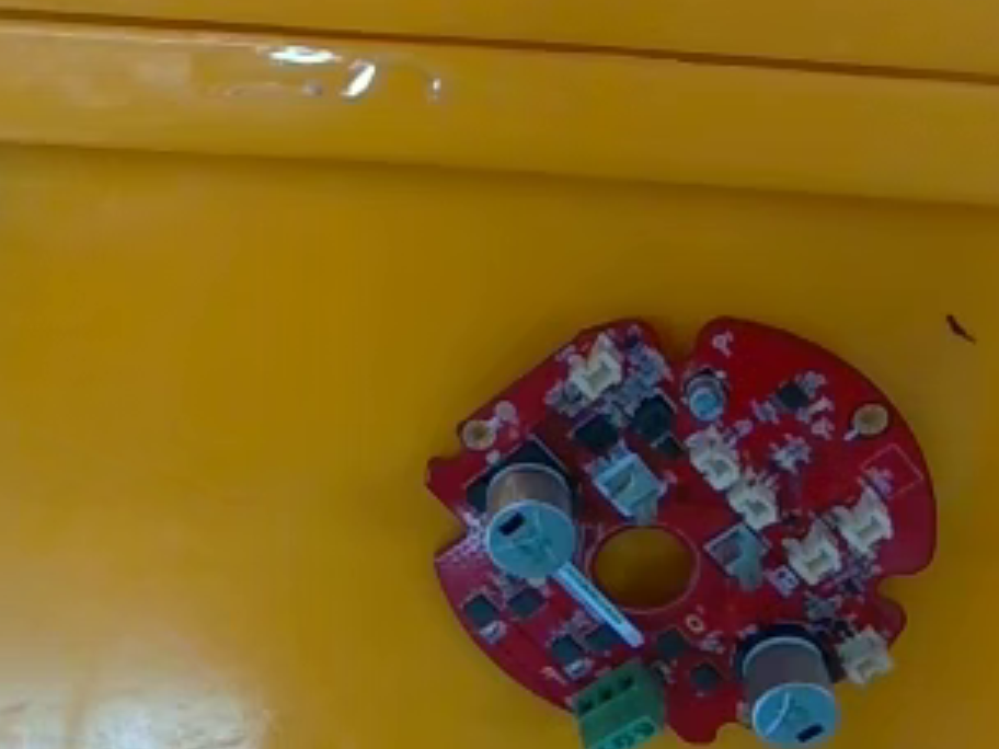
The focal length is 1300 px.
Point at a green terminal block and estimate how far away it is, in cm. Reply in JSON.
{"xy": [626, 707], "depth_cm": 25.3}
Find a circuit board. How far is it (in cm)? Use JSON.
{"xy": [780, 481], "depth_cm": 23.4}
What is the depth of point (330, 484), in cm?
24.9
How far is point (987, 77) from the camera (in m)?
0.159
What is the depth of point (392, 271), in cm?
23.3
